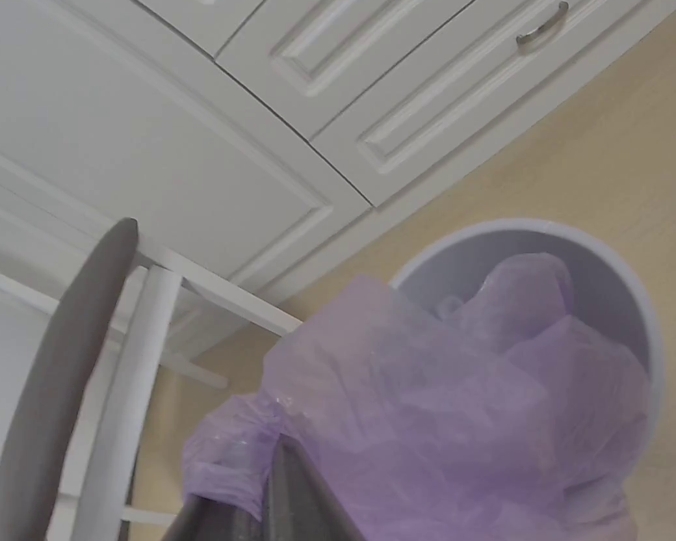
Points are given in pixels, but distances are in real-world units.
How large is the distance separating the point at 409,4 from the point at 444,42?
0.252 ft

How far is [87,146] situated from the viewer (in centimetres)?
39.9

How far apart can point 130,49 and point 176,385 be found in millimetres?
902

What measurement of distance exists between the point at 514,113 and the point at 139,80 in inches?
23.27

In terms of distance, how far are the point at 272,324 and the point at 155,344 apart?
18.7 centimetres

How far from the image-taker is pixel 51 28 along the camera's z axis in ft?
0.871

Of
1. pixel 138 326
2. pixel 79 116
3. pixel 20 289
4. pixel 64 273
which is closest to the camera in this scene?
pixel 138 326

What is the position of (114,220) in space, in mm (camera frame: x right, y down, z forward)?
(-393, -91, 510)

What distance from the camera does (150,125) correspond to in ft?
1.343

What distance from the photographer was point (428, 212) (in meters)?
0.640

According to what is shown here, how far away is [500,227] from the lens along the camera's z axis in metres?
0.269

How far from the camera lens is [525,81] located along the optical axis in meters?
0.484

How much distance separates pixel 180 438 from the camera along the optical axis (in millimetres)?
795

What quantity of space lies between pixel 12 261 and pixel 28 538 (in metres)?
0.650

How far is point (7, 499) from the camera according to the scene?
0.473ft

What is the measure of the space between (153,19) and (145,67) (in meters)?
0.066

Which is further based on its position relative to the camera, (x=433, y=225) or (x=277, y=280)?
(x=277, y=280)

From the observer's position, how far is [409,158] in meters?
0.552

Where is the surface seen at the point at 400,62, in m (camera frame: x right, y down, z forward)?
(0.099, -0.286, 0.432)

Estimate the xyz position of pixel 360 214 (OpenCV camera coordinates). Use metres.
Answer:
(0.043, -0.103, 0.630)

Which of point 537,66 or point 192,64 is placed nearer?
point 192,64

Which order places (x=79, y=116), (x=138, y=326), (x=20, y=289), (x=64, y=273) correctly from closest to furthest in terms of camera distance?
(x=138, y=326)
(x=79, y=116)
(x=20, y=289)
(x=64, y=273)

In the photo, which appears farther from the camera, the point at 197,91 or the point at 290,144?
the point at 290,144
